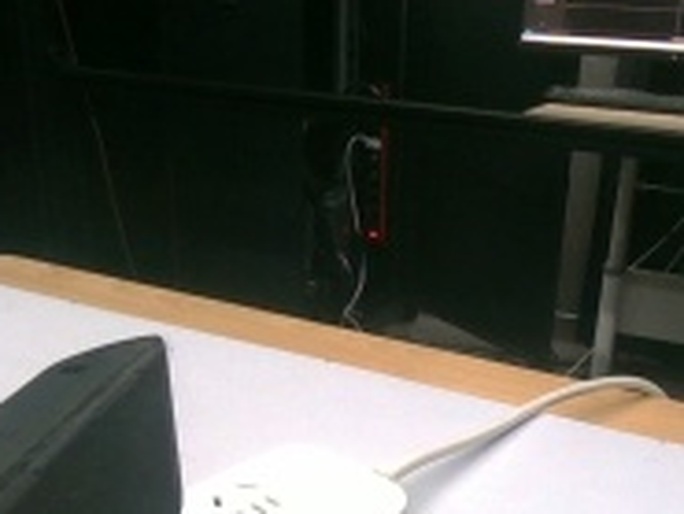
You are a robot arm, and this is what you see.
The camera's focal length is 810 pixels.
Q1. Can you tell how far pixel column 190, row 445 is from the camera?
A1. Depth: 0.39 metres.

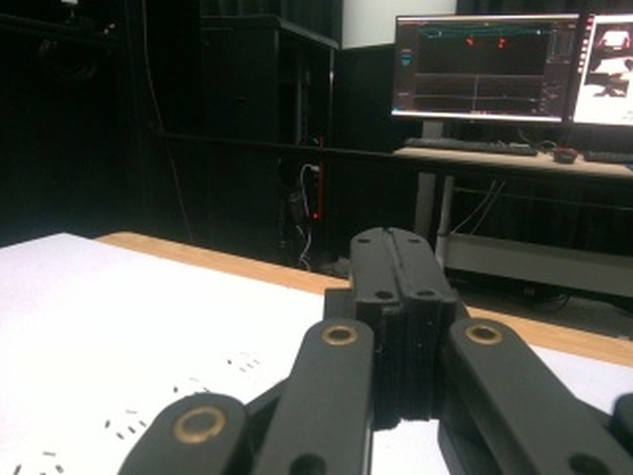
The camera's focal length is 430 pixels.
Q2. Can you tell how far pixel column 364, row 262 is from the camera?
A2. Depth: 0.09 metres.

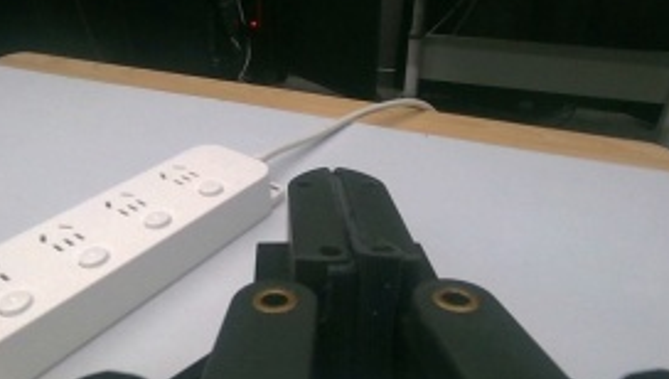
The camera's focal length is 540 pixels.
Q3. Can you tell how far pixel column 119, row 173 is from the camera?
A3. Depth: 0.40 metres.

